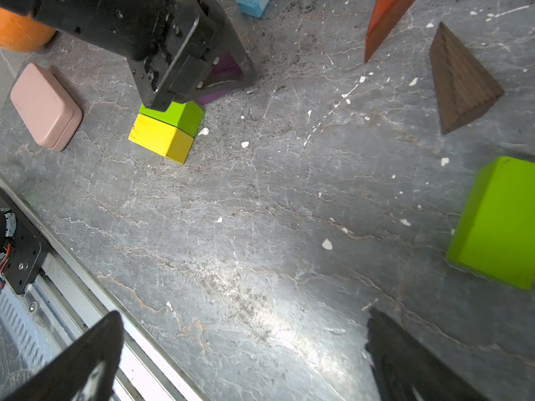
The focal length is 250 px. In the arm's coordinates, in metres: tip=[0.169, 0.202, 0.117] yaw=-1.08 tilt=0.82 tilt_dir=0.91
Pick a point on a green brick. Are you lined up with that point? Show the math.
Green brick: pixel (520, 191)
Going straight down, the gripper lands at: (307, 288)
Offset right in the image ≈ 0.122 m
Offset up in the image ≈ 0.055 m
Image right, in the arm's axes = (cos(yaw), sin(yaw)) = (cos(-1.08), sin(-1.08)) = (0.471, -0.882)
Image up, in the arm's axes = (-sin(yaw), cos(yaw)) = (0.882, 0.471)
Move = offset right × image right + offset up × image up = 0.122 × (0.471, -0.882) + 0.055 × (0.882, 0.471) = (0.106, -0.082) m
Target = tip + move = (0.169, 0.202) + (0.106, -0.082) = (0.275, 0.120) m
Distance to move = √(0.106² + (-0.082)²) = 0.134 m
Lined up (within 0.02 m)? 0.134 ≥ 0.02, so no
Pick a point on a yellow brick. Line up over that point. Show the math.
Yellow brick: pixel (154, 134)
Going straight down, the gripper lands at: (307, 288)
Offset right in the image ≈ -0.140 m
Offset up in the image ≈ 0.131 m
Image right, in the arm's axes = (cos(yaw), sin(yaw)) = (cos(-1.08), sin(-1.08)) = (0.471, -0.882)
Image up, in the arm's axes = (-sin(yaw), cos(yaw)) = (0.882, 0.471)
Move = offset right × image right + offset up × image up = -0.140 × (0.471, -0.882) + 0.131 × (0.882, 0.471) = (0.050, 0.185) m
Target = tip + move = (0.169, 0.202) + (0.050, 0.185) = (0.219, 0.387) m
Distance to move = √(0.050² + 0.185²) = 0.192 m
Lined up before moving (within 0.02 m)? 0.192 ≥ 0.02, so no
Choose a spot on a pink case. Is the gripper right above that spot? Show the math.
Pink case: pixel (48, 111)
Going straight down, the gripper lands at: (307, 288)
Offset right in the image ≈ -0.337 m
Offset up in the image ≈ 0.198 m
Image right, in the arm's axes = (cos(yaw), sin(yaw)) = (cos(-1.08), sin(-1.08)) = (0.471, -0.882)
Image up, in the arm's axes = (-sin(yaw), cos(yaw)) = (0.882, 0.471)
Move = offset right × image right + offset up × image up = -0.337 × (0.471, -0.882) + 0.198 × (0.882, 0.471) = (0.016, 0.390) m
Target = tip + move = (0.169, 0.202) + (0.016, 0.390) = (0.185, 0.592) m
Distance to move = √(0.016² + 0.390²) = 0.390 m
Lined up (within 0.02 m)? 0.390 ≥ 0.02, so no
